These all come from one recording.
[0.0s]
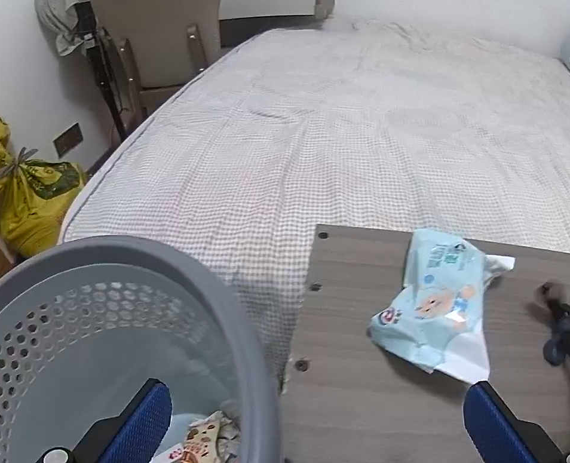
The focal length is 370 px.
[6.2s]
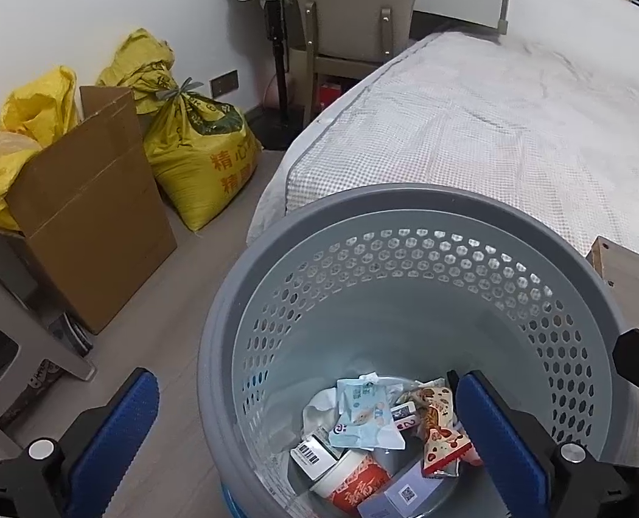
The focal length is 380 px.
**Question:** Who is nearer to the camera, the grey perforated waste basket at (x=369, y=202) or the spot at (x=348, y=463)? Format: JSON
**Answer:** {"answer": "grey perforated waste basket at (x=369, y=202)"}

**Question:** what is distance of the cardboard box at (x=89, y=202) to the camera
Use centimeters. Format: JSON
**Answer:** {"answer_cm": 73.7}

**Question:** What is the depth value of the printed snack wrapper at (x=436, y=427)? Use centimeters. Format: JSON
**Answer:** {"answer_cm": 30.9}

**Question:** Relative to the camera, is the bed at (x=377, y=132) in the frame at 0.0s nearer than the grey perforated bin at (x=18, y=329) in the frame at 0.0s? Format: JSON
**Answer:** {"answer": false}

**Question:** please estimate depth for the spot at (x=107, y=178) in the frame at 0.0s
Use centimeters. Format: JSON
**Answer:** {"answer_cm": 55.8}

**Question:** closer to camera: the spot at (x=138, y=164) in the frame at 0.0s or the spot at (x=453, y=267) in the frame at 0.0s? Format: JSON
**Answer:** {"answer": "spot at (x=453, y=267) in the frame at 0.0s"}

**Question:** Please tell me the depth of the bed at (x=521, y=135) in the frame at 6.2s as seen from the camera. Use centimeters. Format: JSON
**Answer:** {"answer_cm": 59.5}

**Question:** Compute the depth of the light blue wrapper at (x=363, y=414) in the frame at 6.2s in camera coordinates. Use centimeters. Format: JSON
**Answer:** {"answer_cm": 33.6}

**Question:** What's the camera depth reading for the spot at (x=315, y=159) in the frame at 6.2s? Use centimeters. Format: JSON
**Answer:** {"answer_cm": 53.5}

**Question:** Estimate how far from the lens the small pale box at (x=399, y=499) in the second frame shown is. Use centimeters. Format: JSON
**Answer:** {"answer_cm": 25.0}

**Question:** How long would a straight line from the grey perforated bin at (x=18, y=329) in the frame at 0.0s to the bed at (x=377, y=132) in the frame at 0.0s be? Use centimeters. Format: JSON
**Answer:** {"answer_cm": 55.7}

